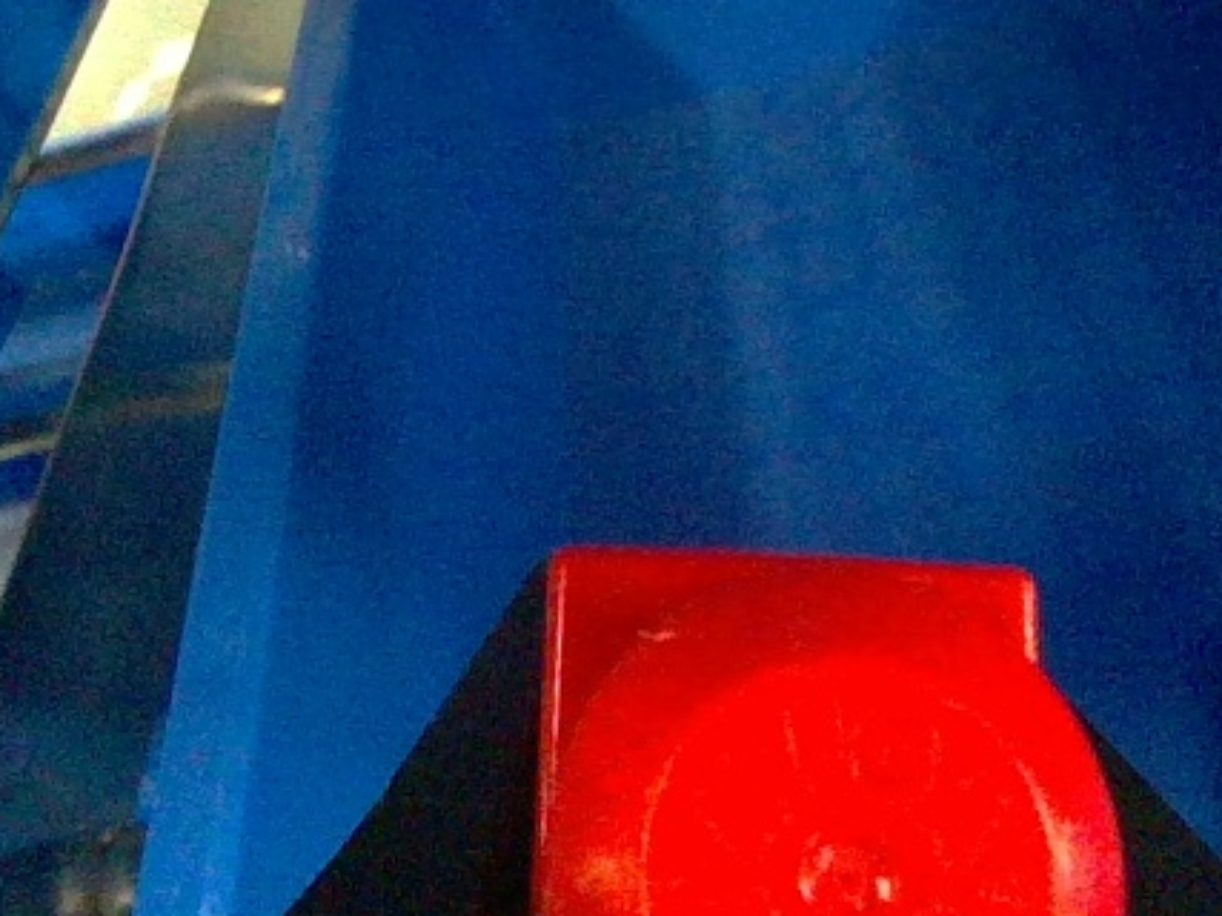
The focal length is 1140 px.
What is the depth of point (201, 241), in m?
0.53
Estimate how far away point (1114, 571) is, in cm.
33.6
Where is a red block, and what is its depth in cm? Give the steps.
Pixel: (814, 780)
Opposite edges: (536, 777), (1103, 777)
Span in the image = 1103 - 536 = 567 px
Physical span ≈ 3.3 cm
Distance from the camera = focal length × physical span / span in the image = 1140 × 3.3 / 567 = 6.6 cm
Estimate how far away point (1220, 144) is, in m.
0.41
